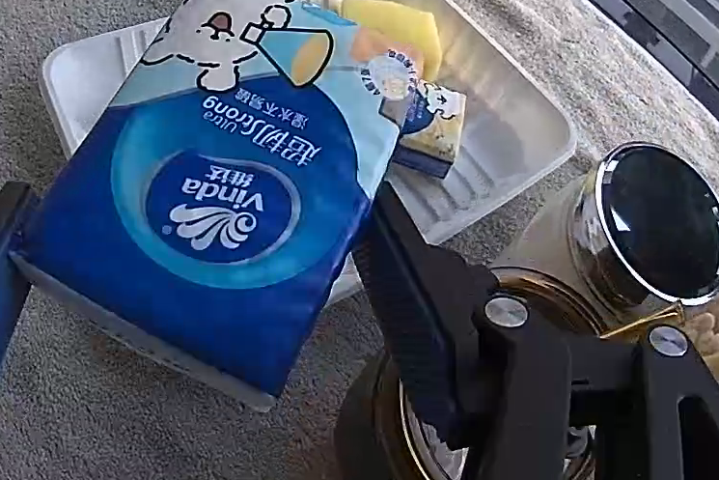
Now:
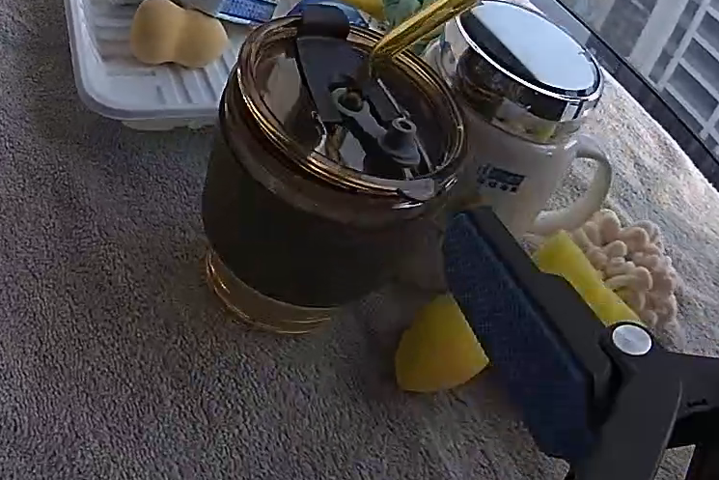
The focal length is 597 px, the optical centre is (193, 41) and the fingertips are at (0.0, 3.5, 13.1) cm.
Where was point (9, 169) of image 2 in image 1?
[88, 426]
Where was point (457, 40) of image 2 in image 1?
[595, 234]
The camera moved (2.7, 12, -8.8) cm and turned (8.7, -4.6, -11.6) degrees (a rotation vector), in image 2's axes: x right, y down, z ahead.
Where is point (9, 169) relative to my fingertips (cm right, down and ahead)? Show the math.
Match in image 1: (88, 426)
Lens distortion: too large to triangulate
Depth by eye ≈ 27.9 cm
Right of the camera ≈ -9.1 cm
Down from the camera ≈ 6.3 cm
From the fingertips = (right, down, depth) − fingertips = (-9.1, 6.3, 27.9) − (0.0, 3.5, 13.1) = (-9.1, 2.8, 14.8) cm
Would closing now pinch that exact spot? no
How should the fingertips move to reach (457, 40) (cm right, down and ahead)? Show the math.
Match in image 1: (595, 234)
Lens distortion: too large to triangulate
Depth by eye ≈ 22.0 cm
Right of the camera ≈ 10.5 cm
Down from the camera ≈ -0.1 cm
From the fingertips = (right, down, depth) − fingertips = (10.5, -0.1, 22.0) − (0.0, 3.5, 13.1) = (10.5, -3.6, 8.9) cm
Would closing now pinch that exact spot? no
